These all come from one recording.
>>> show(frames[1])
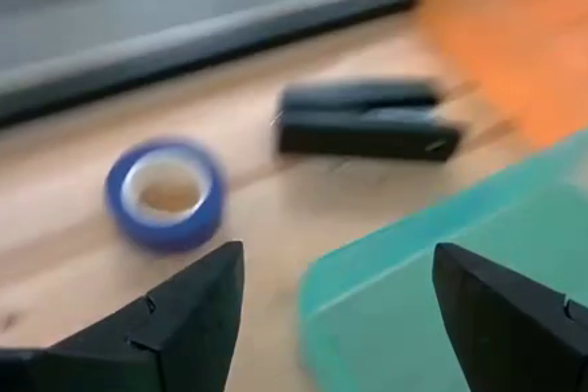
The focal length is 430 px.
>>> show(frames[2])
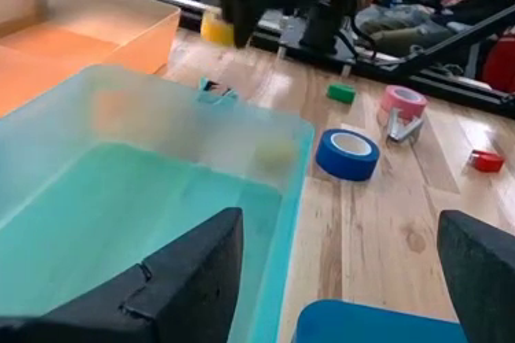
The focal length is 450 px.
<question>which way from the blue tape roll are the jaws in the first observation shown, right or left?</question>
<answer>right</answer>
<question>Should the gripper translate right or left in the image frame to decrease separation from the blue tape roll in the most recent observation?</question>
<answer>right</answer>
